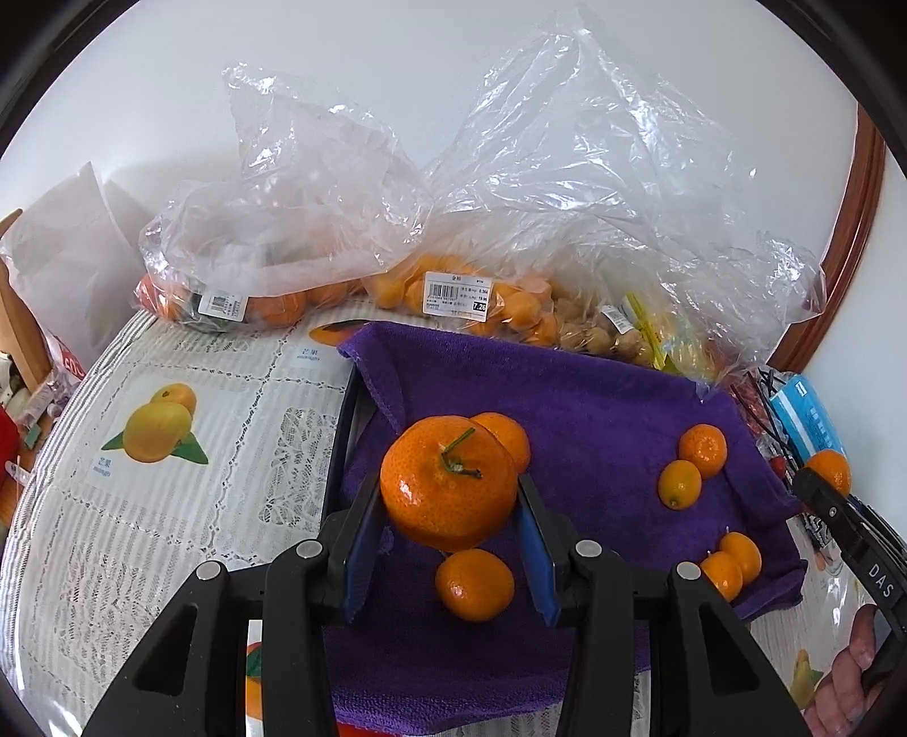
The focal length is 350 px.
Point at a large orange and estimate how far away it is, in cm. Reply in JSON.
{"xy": [448, 479], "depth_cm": 9.5}
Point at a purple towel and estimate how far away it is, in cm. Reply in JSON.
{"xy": [411, 669], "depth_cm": 11.3}
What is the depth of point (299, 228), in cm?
16.6
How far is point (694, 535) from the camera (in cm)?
18.6
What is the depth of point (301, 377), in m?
0.220
